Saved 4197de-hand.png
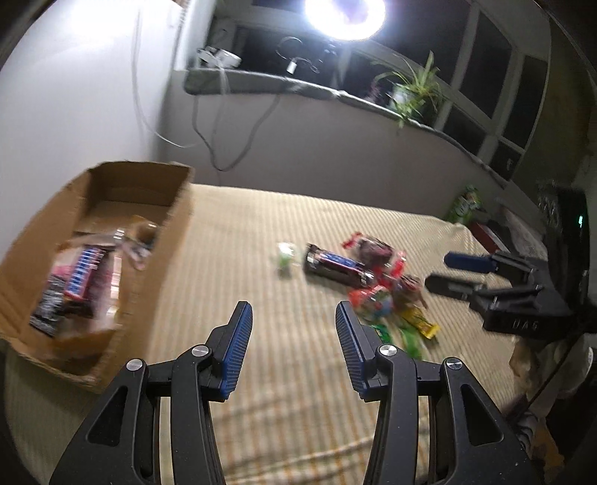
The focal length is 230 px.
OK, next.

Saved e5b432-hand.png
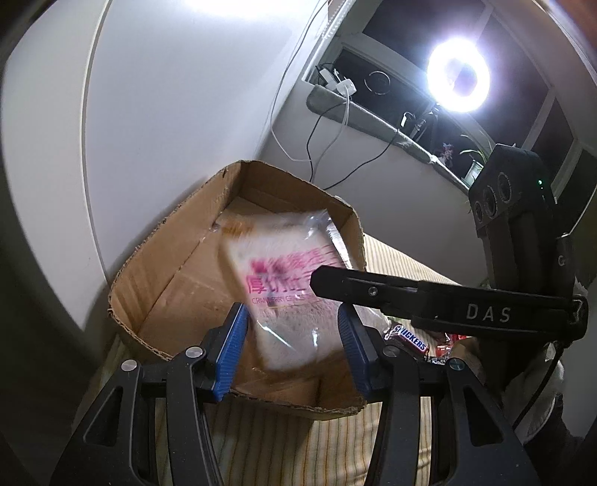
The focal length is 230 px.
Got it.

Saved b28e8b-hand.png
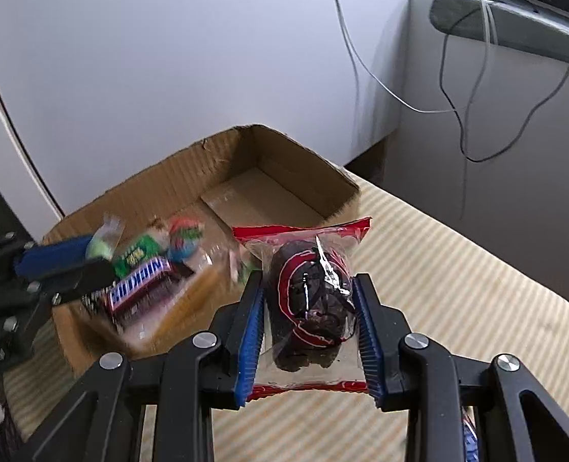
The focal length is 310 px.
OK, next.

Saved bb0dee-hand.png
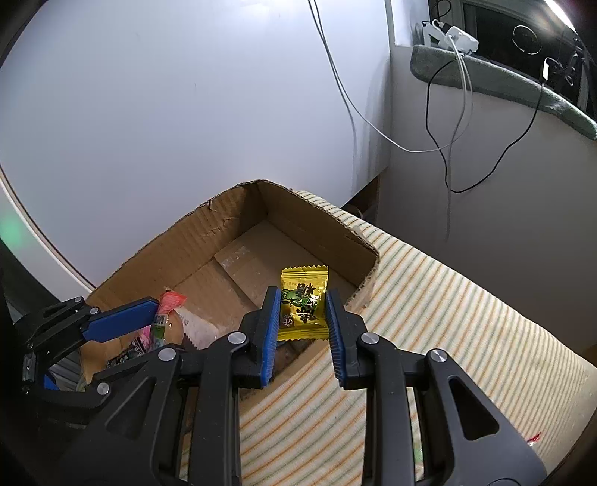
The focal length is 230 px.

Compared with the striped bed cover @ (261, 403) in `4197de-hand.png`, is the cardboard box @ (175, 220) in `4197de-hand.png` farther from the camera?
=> yes
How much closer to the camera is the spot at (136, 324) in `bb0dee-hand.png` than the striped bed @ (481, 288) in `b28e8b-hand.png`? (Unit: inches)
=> 4.8 in
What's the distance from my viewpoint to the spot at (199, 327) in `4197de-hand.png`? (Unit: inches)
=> 6.8 in
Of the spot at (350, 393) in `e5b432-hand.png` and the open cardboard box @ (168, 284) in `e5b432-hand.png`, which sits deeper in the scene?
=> the open cardboard box @ (168, 284) in `e5b432-hand.png`
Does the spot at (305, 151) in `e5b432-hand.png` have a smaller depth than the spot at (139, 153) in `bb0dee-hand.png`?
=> no
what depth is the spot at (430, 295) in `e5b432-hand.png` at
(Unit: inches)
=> 2.8 in
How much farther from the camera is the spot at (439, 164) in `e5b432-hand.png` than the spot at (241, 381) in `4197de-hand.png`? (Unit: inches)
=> 17.5 in
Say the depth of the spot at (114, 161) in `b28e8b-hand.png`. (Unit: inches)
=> 10.9 in
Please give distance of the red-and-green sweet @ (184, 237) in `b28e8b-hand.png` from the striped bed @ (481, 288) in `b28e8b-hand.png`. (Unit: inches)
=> 9.8 in
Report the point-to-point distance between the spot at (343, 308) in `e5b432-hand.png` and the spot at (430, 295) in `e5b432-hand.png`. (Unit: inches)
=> 1.9 in
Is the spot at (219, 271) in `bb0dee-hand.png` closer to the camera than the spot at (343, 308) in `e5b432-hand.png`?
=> no
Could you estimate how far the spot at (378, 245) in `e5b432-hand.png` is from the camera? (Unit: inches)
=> 15.6 in
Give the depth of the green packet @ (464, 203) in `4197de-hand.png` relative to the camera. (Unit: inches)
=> 31.8 in
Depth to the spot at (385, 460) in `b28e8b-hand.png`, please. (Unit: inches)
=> 6.3 in
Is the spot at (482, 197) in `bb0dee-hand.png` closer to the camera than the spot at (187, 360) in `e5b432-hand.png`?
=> no
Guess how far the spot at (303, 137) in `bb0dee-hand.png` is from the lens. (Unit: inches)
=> 12.2 in
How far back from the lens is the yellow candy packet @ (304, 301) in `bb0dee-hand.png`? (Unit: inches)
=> 4.6 in
